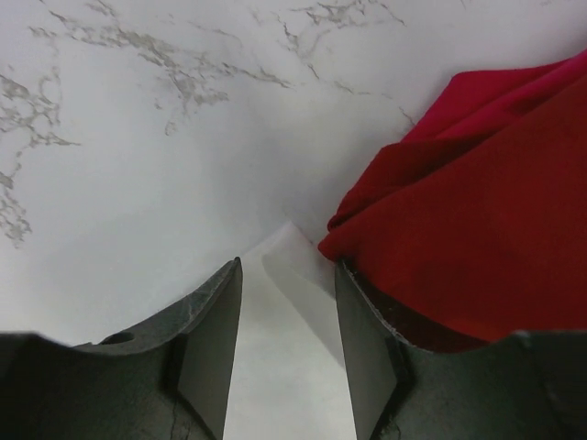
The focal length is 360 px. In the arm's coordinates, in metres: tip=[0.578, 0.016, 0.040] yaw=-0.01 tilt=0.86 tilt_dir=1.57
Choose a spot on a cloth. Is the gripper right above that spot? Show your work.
Cloth: at (461, 222)
Where the gripper would land: (287, 265)
Gap right in the image ≈ 0.063 m
Gap up in the image ≈ 0.021 m
Image right, in the arm's axes = (cos(yaw), sin(yaw)) = (cos(-0.01), sin(-0.01)) = (1.000, -0.010)
Image up, in the arm's axes = (-sin(yaw), cos(yaw)) = (0.010, 1.000)
Move = gap right * image right + gap up * image up = 0.063 * (1.000, -0.010) + 0.021 * (0.010, 1.000) = (0.063, 0.020) m
New position = tip + move = (0.578, 0.016) + (0.063, 0.020) = (0.641, 0.036) m
Distance to move = sqrt(0.063^2 + 0.020^2) = 0.066 m
Lined up (within 0.02 m)? 0.066 >= 0.02, so no
